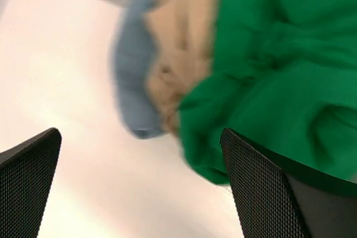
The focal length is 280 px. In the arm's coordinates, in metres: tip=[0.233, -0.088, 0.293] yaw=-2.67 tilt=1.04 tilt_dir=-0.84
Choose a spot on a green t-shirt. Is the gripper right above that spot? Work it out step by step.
Green t-shirt: pixel (281, 85)
Where the gripper would land: (197, 129)
Offset right in the picture ≈ 0.076 m
Offset up in the picture ≈ 0.035 m
Picture right, in the arm's axes = (cos(yaw), sin(yaw)) = (cos(-2.67), sin(-2.67)) = (-0.891, -0.454)
Picture up, in the arm's axes = (-sin(yaw), cos(yaw)) = (0.454, -0.891)
Move = offset right × picture right + offset up × picture up = 0.076 × (-0.891, -0.454) + 0.035 × (0.454, -0.891) = (-0.052, -0.066) m
Target = tip + move = (0.233, -0.088) + (-0.052, -0.066) = (0.181, -0.154) m
Length of the move = √((-0.052)² + (-0.066)²) = 0.084 m
Lined up (within 0.02 m)? 0.084 ≥ 0.02, so no
